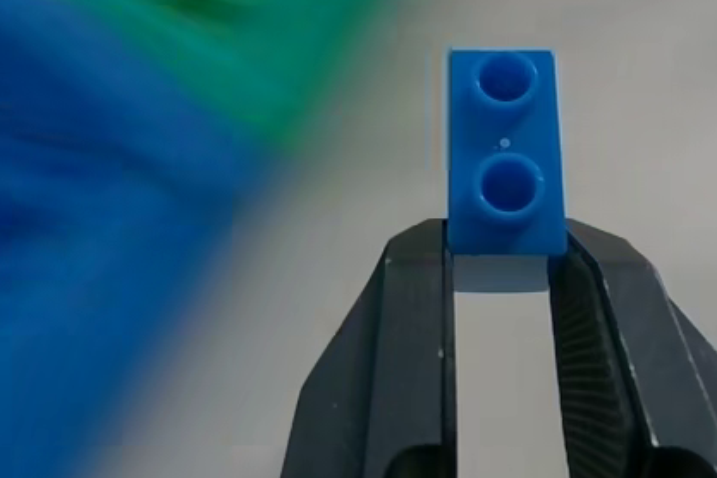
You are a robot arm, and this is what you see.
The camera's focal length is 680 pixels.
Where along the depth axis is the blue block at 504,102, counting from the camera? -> 0.091 meters
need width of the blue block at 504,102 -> 0.014 meters
